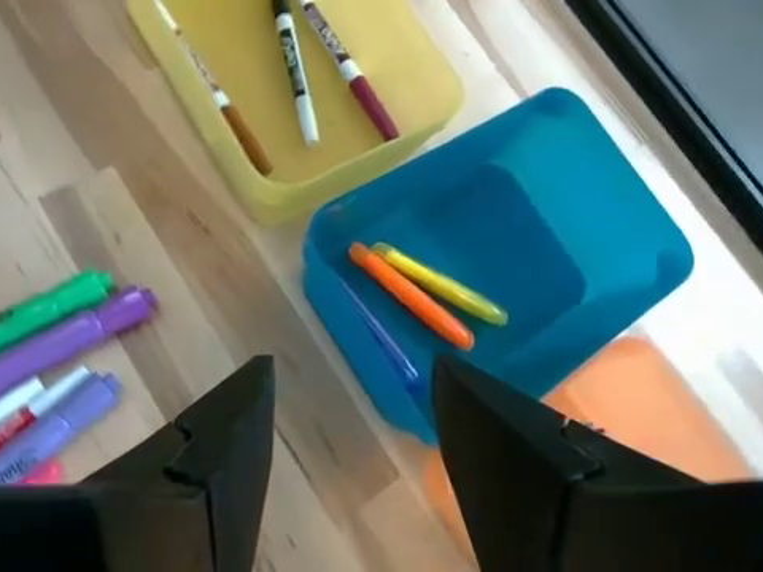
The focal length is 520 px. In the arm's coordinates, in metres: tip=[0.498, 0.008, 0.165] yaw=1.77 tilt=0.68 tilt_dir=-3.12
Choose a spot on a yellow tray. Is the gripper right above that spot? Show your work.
Yellow tray: pixel (340, 140)
Going straight down, the gripper lands at: (285, 417)
Gap right in the image: about 0.031 m
Gap up in the image: about 0.168 m
Image right, in the arm's axes = (cos(yaw), sin(yaw)) = (cos(1.77), sin(1.77)) = (-0.198, 0.980)
Image up, in the arm's axes = (-sin(yaw), cos(yaw)) = (-0.980, -0.198)
Move = gap right * image right + gap up * image up = 0.031 * (-0.198, 0.980) + 0.168 * (-0.980, -0.198) = (-0.171, -0.003) m
New position = tip + move = (0.498, 0.008) + (-0.171, -0.003) = (0.327, 0.005) m
Distance to move = sqrt((-0.171)^2 + (-0.003)^2) = 0.171 m
Lined up (within 0.02 m)? 0.171 >= 0.02, so no
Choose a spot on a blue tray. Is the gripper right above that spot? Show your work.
Blue tray: pixel (539, 223)
Going straight down, the gripper lands at: (285, 417)
Gap right in the image: about 0.165 m
Gap up in the image: about 0.126 m
Image right, in the arm's axes = (cos(yaw), sin(yaw)) = (cos(1.77), sin(1.77)) = (-0.198, 0.980)
Image up, in the arm's axes = (-sin(yaw), cos(yaw)) = (-0.980, -0.198)
Move = gap right * image right + gap up * image up = 0.165 * (-0.198, 0.980) + 0.126 * (-0.980, -0.198) = (-0.156, 0.137) m
New position = tip + move = (0.498, 0.008) + (-0.156, 0.137) = (0.342, 0.145) m
Distance to move = sqrt((-0.156)^2 + 0.137^2) = 0.208 m
Lined up (within 0.02 m)? 0.208 >= 0.02, so no
